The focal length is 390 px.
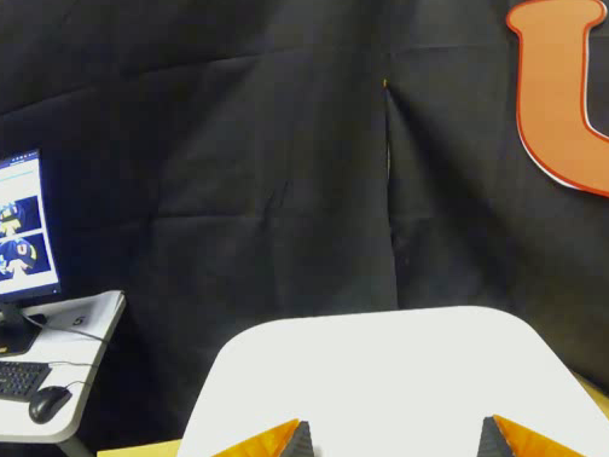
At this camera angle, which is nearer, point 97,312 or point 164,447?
point 164,447

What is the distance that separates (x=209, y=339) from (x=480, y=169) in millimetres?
736

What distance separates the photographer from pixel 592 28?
0.295 meters

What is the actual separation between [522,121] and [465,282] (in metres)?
0.317

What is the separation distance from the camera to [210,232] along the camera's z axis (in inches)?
31.40

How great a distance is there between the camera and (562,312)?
0.390 m

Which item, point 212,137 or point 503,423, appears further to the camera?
point 212,137

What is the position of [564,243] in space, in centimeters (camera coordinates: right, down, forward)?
(30.0, 1.3, 37.5)

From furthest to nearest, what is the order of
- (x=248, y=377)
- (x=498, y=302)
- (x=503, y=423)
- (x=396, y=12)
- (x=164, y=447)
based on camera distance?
(x=396, y=12) > (x=498, y=302) > (x=164, y=447) > (x=248, y=377) > (x=503, y=423)

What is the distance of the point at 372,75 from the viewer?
0.663 m

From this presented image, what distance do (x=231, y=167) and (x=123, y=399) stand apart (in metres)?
0.670

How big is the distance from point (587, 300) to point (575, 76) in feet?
0.999

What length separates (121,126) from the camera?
0.716m

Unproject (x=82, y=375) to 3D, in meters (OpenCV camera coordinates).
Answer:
(-0.432, 0.276, 0.584)

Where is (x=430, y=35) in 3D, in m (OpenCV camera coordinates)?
(0.183, -0.376, 0.552)

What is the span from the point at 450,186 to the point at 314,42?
396 millimetres

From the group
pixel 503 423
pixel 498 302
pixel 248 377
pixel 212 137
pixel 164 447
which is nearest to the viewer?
pixel 503 423

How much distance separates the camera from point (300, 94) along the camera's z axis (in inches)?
26.99

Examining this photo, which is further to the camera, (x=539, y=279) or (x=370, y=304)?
(x=370, y=304)

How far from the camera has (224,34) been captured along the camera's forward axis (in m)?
0.650

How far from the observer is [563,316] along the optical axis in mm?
388

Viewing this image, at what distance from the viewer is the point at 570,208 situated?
0.362 metres

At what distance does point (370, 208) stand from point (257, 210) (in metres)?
0.221
